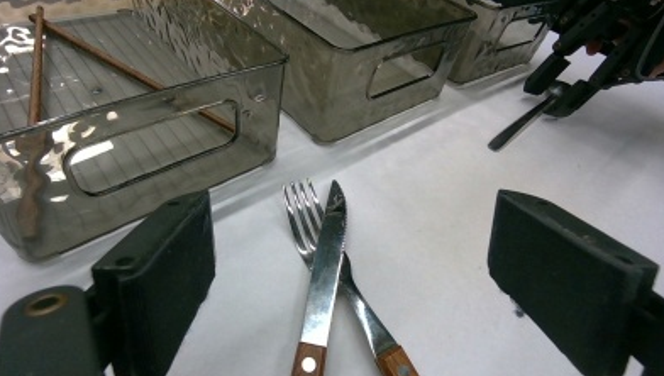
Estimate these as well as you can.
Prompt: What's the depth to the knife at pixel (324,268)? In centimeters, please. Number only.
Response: 19.6

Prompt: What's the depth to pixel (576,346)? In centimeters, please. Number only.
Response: 7.3

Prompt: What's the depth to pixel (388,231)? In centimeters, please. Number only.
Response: 22.9

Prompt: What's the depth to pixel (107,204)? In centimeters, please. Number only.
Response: 17.8

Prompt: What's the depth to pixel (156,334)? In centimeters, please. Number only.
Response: 6.6

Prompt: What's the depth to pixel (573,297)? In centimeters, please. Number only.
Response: 7.3

